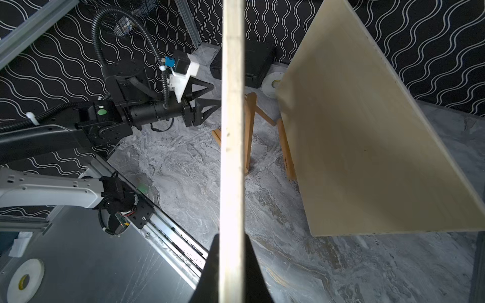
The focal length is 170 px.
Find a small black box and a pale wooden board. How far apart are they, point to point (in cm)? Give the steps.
Small black box: at (260, 51), depth ≈ 71.0 cm
Pale wooden board: at (381, 179), depth ≈ 26.3 cm
Difference in the image plane ≈ 44.1 cm
Depth difference = 71.0 − 26.3 = 44.7 cm
Total distance = √(difference in the image plane² + depth difference²) = √(44.1² + 44.7²) = 62.8 cm
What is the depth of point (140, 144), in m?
0.71
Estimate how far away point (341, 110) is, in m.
0.34
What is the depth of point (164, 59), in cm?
33.6
